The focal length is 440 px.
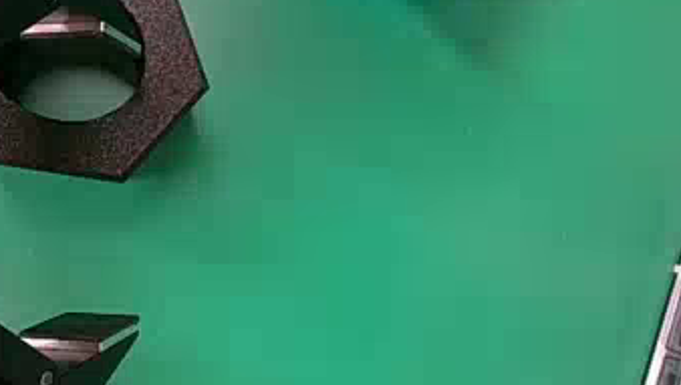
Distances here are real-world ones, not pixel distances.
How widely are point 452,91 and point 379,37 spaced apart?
6.5 centimetres

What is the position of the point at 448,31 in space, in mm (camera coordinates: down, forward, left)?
(-112, 299, -74)

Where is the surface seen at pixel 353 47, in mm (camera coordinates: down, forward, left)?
(-90, 269, -8)

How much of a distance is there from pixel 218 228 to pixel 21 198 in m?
0.092

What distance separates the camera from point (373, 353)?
0.926 ft

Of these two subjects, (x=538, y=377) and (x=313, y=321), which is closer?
(x=313, y=321)

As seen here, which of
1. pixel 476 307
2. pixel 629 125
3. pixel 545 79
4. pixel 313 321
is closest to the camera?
pixel 313 321

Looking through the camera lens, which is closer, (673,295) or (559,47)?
(559,47)

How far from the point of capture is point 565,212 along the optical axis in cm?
35.3

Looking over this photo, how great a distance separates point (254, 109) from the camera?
0.805 feet

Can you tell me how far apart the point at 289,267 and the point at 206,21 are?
14.5 cm

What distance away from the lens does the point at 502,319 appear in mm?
328

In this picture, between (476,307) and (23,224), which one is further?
(476,307)

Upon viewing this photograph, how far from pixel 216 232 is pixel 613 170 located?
338 mm

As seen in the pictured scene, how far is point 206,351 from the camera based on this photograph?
0.781 feet

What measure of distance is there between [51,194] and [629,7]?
1.515 feet

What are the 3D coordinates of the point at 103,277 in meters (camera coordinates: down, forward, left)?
(0.042, 0.216, 0.119)

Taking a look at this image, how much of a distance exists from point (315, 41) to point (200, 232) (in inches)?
5.11

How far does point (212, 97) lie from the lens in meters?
0.235

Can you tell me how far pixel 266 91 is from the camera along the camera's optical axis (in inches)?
9.76

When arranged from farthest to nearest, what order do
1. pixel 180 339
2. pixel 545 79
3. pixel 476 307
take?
pixel 545 79
pixel 476 307
pixel 180 339

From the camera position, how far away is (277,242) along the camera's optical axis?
25.3cm

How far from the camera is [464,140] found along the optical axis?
0.308 meters
